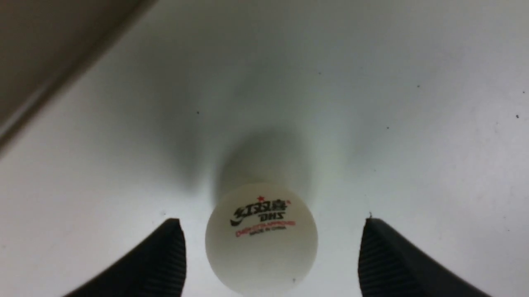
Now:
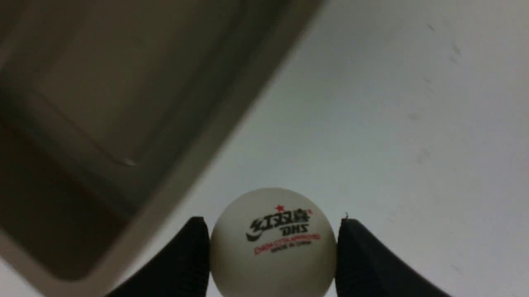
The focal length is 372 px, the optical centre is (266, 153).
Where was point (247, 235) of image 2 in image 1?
moved
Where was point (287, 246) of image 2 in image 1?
moved
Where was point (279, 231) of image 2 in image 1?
moved
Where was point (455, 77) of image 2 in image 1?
out of view
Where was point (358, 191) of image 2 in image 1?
[491, 62]
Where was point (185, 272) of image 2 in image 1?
on the gripper
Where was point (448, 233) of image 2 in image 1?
out of view
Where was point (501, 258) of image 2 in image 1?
out of view
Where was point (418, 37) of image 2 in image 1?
out of view
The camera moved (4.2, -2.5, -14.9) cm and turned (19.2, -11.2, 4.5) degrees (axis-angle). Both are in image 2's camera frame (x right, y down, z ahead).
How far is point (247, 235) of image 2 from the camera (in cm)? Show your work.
In image 1: it moved, so can't triangulate
Estimated depth ≈ 9.7 cm
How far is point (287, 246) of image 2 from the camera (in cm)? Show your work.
In image 1: it moved, so can't triangulate
Estimated depth ≈ 9.6 cm
